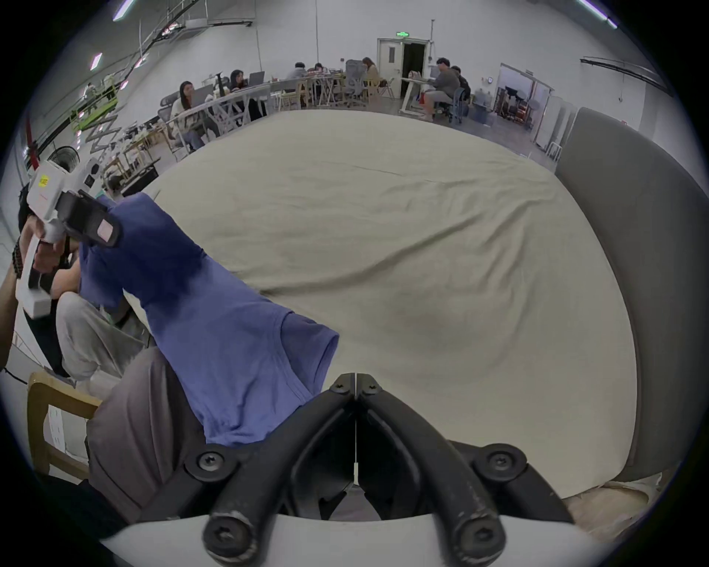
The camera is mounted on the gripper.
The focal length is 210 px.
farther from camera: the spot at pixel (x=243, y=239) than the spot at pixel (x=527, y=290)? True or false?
True
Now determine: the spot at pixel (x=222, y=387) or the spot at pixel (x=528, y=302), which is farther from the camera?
spot at pixel (x=528, y=302)
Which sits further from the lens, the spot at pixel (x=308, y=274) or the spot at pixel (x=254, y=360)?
spot at pixel (x=308, y=274)
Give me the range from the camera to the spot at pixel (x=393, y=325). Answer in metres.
0.264
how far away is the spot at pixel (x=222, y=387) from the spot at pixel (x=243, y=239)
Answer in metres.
0.270
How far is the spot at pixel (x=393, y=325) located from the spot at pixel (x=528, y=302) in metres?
0.250
